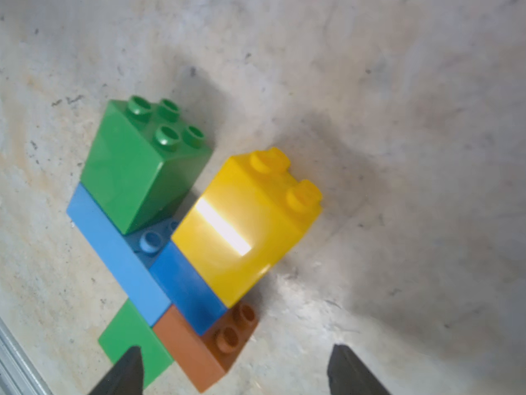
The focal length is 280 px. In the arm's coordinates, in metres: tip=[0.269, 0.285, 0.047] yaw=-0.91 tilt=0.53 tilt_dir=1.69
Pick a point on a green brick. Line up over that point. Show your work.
Green brick: pixel (149, 152)
Going straight down, the gripper lands at: (275, 301)
Offset right in the picture ≈ -0.036 m
Offset up in the picture ≈ 0.061 m
Picture right, in the arm's axes = (cos(yaw), sin(yaw)) = (cos(-0.91), sin(-0.91)) = (0.614, -0.790)
Picture up, in the arm's axes = (-sin(yaw), cos(yaw)) = (0.790, 0.614)
Move = offset right × picture right + offset up × picture up = -0.036 × (0.614, -0.790) + 0.061 × (0.790, 0.614) = (0.026, 0.066) m
Goal = tip + move = (0.269, 0.285) + (0.026, 0.066) = (0.295, 0.351) m
Length of the move = √(0.026² + 0.066²) = 0.071 m
Lined up already (within 0.02 m)? 0.071 ≥ 0.02, so no
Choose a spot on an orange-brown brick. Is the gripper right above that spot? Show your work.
Orange-brown brick: pixel (205, 356)
Going straight down, the gripper lands at: (275, 301)
Offset right in the picture ≈ -0.015 m
Offset up in the picture ≈ -0.006 m
Picture right, in the arm's axes = (cos(yaw), sin(yaw)) = (cos(-0.91), sin(-0.91)) = (0.614, -0.790)
Picture up, in the arm's axes = (-sin(yaw), cos(yaw)) = (0.790, 0.614)
Move = offset right × picture right + offset up × picture up = -0.015 × (0.614, -0.790) + (-0.006) × (0.790, 0.614) = (-0.014, 0.008) m
Goal = tip + move = (0.269, 0.285) + (-0.014, 0.008) = (0.255, 0.293) m
Length of the move = √((-0.014)² + 0.008²) = 0.016 m
Lined up (within 0.02 m)? 0.016 < 0.02, so yes
